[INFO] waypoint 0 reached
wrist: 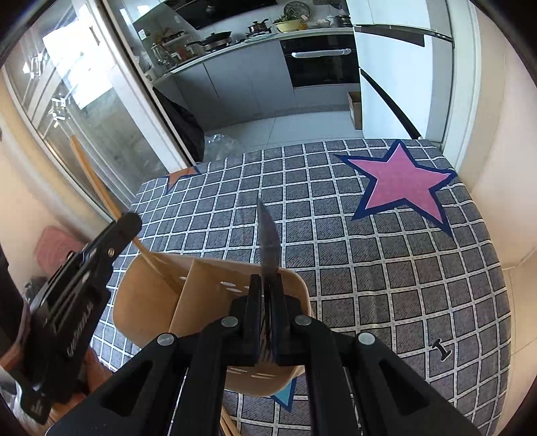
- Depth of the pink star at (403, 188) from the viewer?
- 10.7 inches
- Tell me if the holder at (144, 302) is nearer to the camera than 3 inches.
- no
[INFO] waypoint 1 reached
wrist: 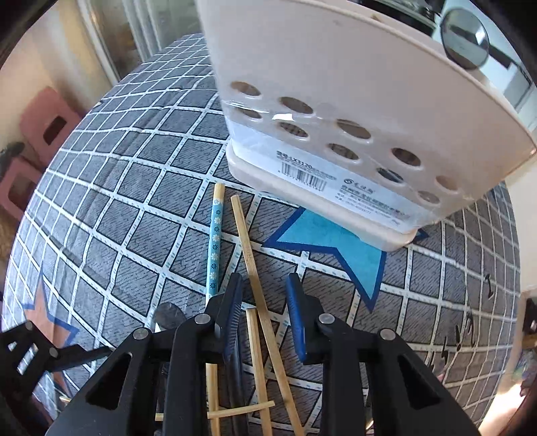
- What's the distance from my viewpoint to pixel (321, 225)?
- 5.5 inches
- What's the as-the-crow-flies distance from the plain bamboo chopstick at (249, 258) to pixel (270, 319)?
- 1.6 inches
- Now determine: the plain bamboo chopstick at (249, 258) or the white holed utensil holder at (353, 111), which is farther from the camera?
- the plain bamboo chopstick
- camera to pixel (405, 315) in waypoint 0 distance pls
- 7.0 inches
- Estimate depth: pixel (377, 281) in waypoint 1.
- 5.0 inches
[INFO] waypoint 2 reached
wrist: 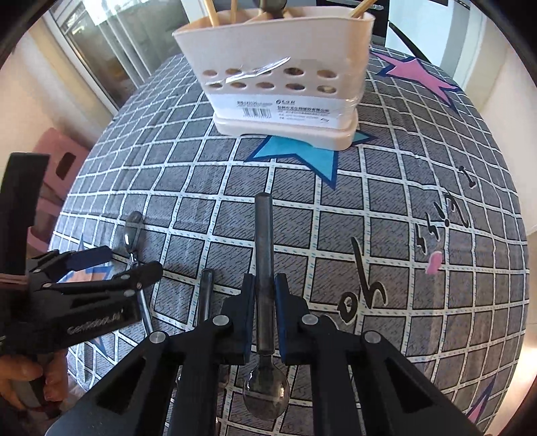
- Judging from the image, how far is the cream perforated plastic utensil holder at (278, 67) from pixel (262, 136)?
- 3.5 inches
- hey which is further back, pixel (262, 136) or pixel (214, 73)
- pixel (262, 136)
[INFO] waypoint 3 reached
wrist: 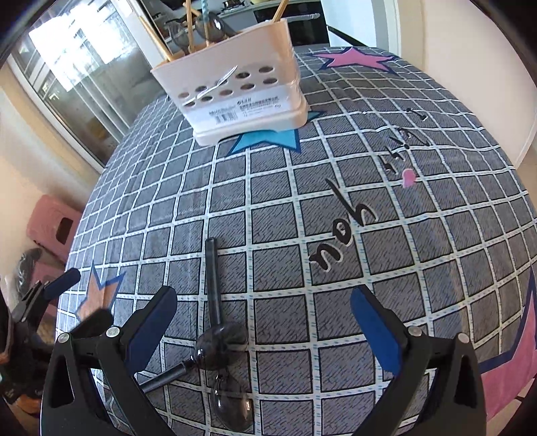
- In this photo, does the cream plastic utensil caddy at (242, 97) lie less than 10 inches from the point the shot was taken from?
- yes
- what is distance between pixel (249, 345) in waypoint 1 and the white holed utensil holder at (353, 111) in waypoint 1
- 5.2 inches
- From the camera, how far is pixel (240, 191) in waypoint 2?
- 7.2 inches
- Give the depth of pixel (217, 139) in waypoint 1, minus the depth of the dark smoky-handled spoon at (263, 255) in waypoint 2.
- 1.6 inches
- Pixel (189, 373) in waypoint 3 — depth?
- 5.1 inches
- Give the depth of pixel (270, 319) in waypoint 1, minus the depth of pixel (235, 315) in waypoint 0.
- 1.3 inches
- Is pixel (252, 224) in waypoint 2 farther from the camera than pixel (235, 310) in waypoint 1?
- yes
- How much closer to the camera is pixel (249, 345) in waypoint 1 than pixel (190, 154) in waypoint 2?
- 3.9 inches
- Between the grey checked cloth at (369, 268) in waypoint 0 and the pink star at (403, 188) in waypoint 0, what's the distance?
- 6.1 inches
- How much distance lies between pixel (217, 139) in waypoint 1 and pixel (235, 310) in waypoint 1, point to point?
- 5.6 inches
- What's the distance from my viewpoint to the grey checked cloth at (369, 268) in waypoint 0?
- 8.8 inches
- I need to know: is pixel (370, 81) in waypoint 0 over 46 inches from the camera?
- no
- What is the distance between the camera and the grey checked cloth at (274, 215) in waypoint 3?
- 6.9 inches
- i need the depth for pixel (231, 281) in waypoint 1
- 4.3 inches
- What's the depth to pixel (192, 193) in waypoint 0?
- 16.3 inches
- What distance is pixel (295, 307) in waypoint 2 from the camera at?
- 3.5 inches
